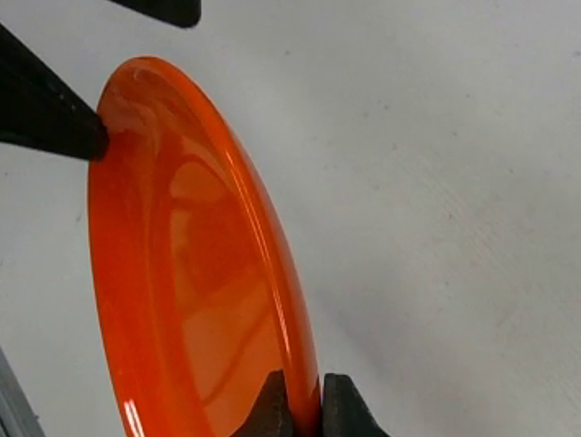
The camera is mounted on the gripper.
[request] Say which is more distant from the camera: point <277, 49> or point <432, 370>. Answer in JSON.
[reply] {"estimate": "point <277, 49>"}
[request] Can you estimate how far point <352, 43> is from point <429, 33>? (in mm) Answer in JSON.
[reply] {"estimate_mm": 55}
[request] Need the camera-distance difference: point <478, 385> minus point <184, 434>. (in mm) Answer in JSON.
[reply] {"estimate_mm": 161}
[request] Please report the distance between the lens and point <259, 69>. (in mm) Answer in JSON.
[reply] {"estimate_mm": 499}
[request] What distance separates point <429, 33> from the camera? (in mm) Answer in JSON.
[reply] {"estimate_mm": 455}
